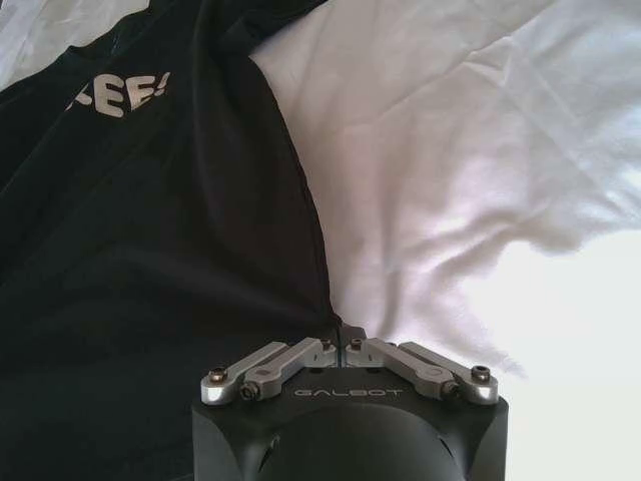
Measured from the camera, the closer of point (539,245) and the T-shirt at pixel (151,251) is point (539,245).
Of point (548,244) and point (401,124), the one sitting further away is point (401,124).
In camera coordinates, point (31,260) has a depth of 14 in.
Point (398,56) lies at roughly 13 in from the camera.
Looking at point (94,323) and point (596,344), what sits nearer the lens is point (596,344).
The real-world distance between point (596,344) and the T-shirt at pixel (151,251) is approximately 12 in.
